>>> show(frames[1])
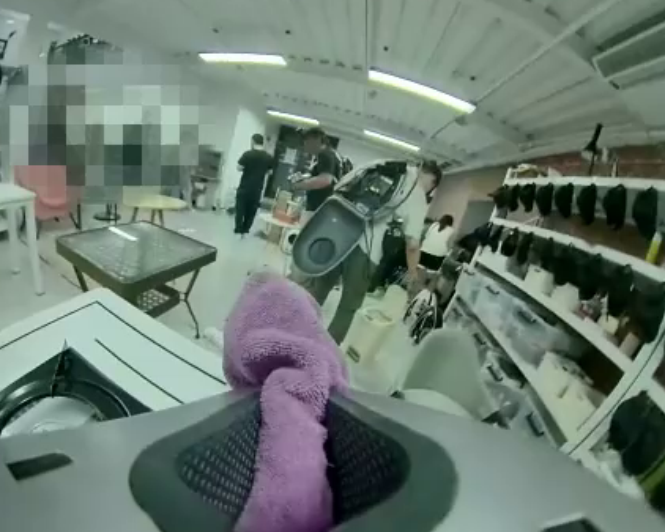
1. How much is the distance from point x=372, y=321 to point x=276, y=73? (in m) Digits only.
4.38
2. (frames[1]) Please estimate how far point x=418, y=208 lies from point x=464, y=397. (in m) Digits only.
1.04
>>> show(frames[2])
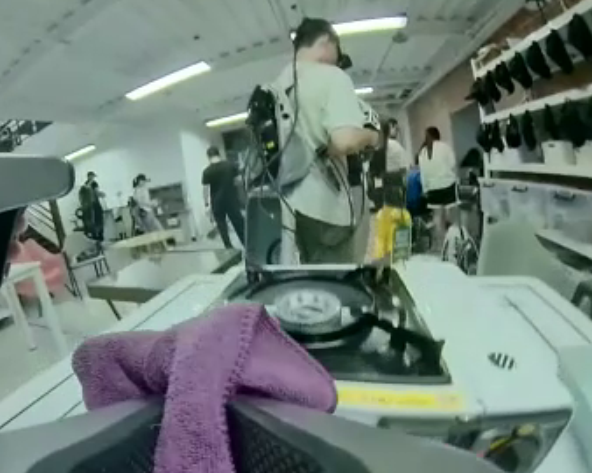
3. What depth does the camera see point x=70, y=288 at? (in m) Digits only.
2.53
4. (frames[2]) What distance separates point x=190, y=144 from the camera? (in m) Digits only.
5.22
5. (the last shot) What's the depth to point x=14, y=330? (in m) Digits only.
1.56
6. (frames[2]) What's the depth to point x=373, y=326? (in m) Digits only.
0.24
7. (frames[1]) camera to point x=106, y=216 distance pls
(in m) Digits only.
2.55
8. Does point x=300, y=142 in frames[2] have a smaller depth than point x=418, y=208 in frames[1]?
Yes
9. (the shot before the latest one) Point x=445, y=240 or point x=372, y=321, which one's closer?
point x=372, y=321
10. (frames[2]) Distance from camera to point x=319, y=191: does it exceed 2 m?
No
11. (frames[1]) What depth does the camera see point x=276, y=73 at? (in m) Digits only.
3.47
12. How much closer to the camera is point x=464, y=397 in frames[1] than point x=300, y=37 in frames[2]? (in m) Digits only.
0.20
